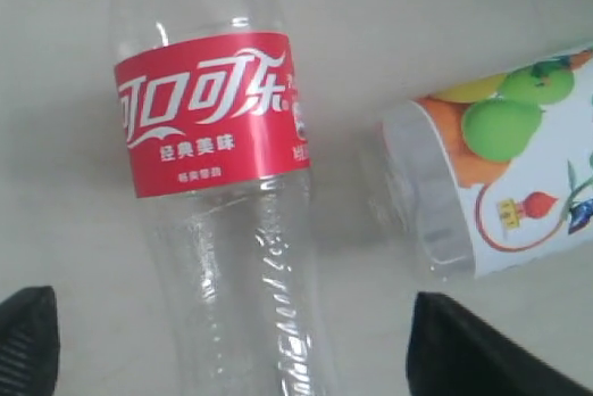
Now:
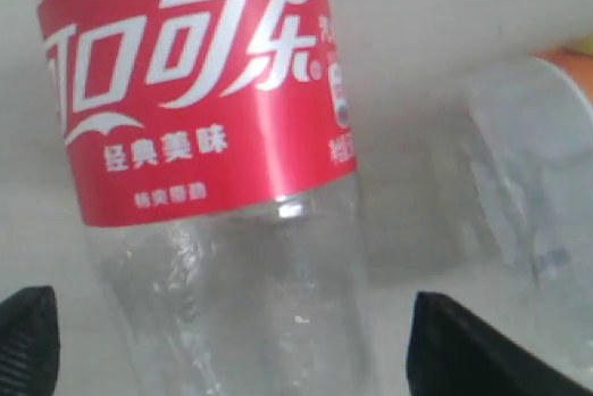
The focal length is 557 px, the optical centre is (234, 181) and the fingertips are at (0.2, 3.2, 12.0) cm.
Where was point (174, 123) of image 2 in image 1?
[203, 132]
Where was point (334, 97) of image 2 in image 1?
[296, 121]
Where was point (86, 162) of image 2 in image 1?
[147, 156]
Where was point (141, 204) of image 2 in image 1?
[182, 179]
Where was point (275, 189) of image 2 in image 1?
[260, 172]
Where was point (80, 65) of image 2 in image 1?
[147, 99]
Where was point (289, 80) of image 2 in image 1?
[269, 110]
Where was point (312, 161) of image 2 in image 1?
[282, 157]
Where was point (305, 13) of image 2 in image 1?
[279, 72]
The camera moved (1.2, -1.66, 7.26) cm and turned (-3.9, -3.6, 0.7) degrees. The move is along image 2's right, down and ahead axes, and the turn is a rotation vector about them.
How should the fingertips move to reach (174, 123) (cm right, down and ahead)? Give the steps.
In image 1: (203, 132)
Lens distortion: small
Without the rotation = (203, 132) rotated by (3.9, 3.6, -0.7) degrees = (237, 94)
Disparity in x = 237 − 174 = 63 px
Pixels from centre = 237 − 234 = 3 px
Depth = (focal length × move right − pixels from centre × move ahead) / disparity = (557 × 1.2 − 3 × 7.26) / 63 = (668.4 − 21.78) / 63 = 646.62 / 63 = 10.3 cm
Right of the camera = (x − centre x) × depth / focal length = (174 − 234) × 10.3 / 557 = -1.1 cm
Down from the camera = (y − centre y) × depth / focal length = (123 − 181) × 10.3 / 557 = -1.1 cm
Offset = (right, down, depth) − fingertips = (-1.1, -1.1, 10.3) − (0.2, 3.2, 12.0) = (-1.3, -4.3, -1.7) cm
Would closing now pinch that exact spot? no
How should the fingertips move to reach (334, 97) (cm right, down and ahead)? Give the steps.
In image 1: (296, 121)
Lens distortion: small, but the point shifts too little to triangulate reliably
Depth ≈ 11.2 cm
Right of the camera = (x − centre x) × depth / focal length = (334 − 234) × 11.2 / 557 = 2.0 cm
Down from the camera = (y − centre y) × depth / focal length = (97 − 181) × 11.2 / 557 = -1.7 cm
Offset = (right, down, depth) − fingertips = (2.0, -1.7, 11.2) − (0.2, 3.2, 12.0) = (1.8, -4.9, -0.8) cm
Would closing now pinch that exact spot? no
